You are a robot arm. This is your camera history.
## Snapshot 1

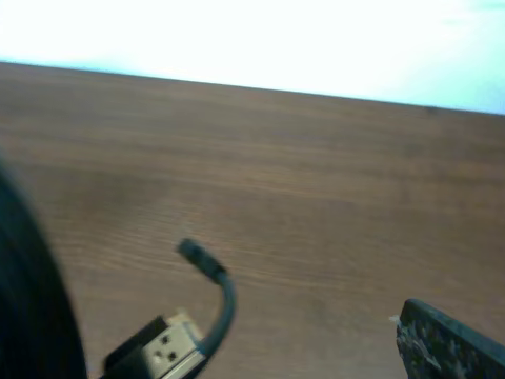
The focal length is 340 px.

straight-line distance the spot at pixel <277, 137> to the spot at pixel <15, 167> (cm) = 30
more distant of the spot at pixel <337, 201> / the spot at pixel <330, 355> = spot at pixel <337, 201>
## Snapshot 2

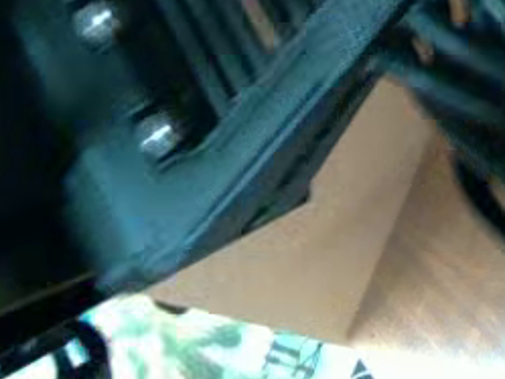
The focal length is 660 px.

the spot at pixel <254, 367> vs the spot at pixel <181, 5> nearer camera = spot at pixel <181, 5>
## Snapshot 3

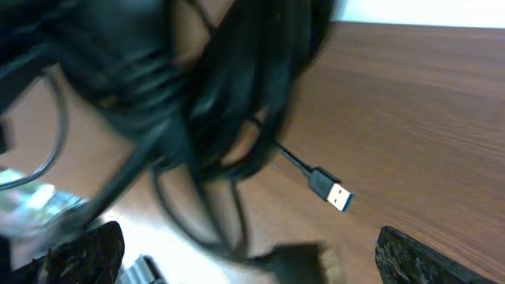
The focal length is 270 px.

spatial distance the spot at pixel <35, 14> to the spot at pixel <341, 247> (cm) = 43
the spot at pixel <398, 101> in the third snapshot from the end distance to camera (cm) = 44
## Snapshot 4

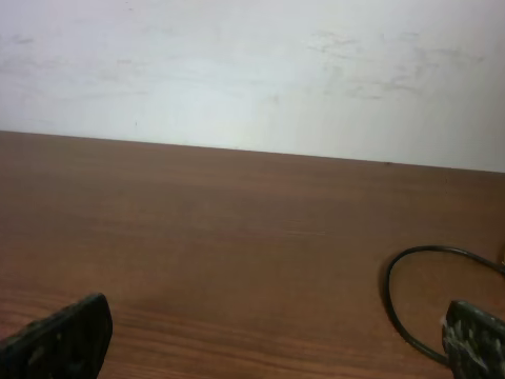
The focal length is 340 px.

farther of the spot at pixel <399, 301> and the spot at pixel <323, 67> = spot at pixel <323, 67>
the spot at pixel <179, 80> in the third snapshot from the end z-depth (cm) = 11
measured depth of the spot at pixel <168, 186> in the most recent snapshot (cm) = 52
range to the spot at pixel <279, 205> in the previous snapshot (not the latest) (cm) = 49
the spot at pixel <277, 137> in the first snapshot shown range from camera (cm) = 41
